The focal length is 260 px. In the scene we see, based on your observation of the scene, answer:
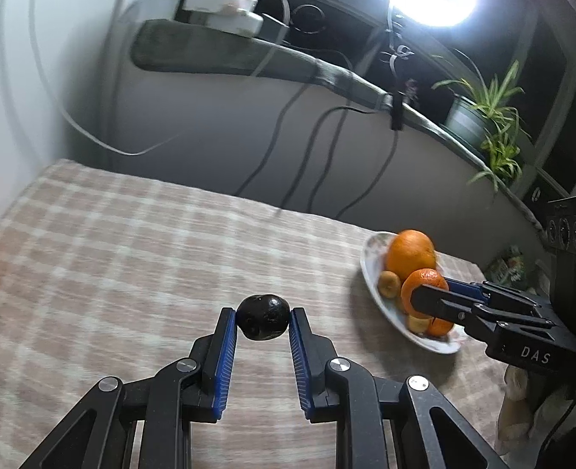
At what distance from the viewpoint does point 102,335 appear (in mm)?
137

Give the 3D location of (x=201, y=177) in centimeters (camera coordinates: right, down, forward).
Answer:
(-15.3, -10.2, 44.2)

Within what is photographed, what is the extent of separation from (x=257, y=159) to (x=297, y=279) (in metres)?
0.26

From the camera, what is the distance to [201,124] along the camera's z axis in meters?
0.38

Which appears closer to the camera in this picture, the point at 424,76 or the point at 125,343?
the point at 125,343

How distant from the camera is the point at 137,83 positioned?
31.5cm

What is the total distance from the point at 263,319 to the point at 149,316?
111mm

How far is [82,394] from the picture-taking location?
0.328ft

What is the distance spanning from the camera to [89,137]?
0.33 metres

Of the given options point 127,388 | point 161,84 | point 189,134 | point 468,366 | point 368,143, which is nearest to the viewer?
point 127,388

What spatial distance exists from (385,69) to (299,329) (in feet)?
1.57

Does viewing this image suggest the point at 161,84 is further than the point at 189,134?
No

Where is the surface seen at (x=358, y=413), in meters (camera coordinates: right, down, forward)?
(0.020, 0.046, 0.055)

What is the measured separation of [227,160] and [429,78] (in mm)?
1120

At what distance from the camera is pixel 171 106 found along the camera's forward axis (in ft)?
1.16

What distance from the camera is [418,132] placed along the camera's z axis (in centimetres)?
42.4

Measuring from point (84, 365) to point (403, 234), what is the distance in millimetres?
335

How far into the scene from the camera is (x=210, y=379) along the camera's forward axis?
0.224ft

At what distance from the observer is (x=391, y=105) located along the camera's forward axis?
0.38 meters

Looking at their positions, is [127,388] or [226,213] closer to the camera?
[127,388]

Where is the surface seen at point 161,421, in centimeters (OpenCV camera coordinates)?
(-3.0, 4.7, 4.7)

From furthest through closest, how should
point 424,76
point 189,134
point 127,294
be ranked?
point 424,76
point 189,134
point 127,294

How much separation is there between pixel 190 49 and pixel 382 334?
446 millimetres
